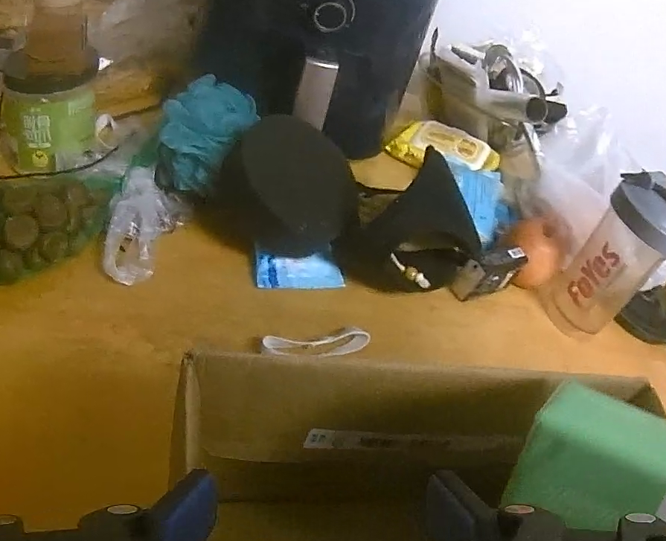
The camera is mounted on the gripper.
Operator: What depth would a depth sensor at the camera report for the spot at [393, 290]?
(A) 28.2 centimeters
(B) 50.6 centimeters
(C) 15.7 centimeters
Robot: B
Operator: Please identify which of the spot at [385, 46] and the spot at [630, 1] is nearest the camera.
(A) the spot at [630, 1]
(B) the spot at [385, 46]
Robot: B
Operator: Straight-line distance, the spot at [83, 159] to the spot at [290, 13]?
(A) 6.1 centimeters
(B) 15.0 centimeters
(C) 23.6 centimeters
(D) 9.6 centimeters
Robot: C
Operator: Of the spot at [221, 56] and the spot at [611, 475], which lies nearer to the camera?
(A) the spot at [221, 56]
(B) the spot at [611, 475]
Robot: B
